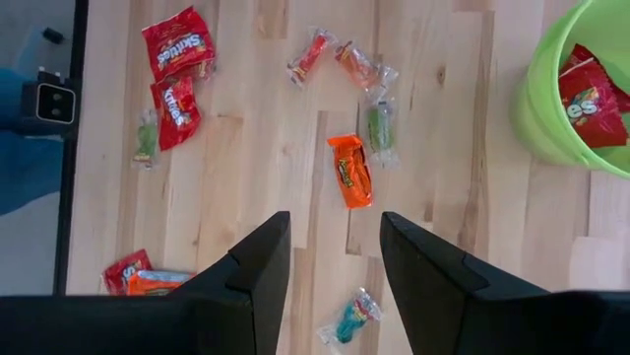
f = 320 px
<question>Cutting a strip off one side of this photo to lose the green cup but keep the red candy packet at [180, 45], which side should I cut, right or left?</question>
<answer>right</answer>
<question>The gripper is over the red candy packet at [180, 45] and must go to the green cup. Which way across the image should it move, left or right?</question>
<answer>right</answer>
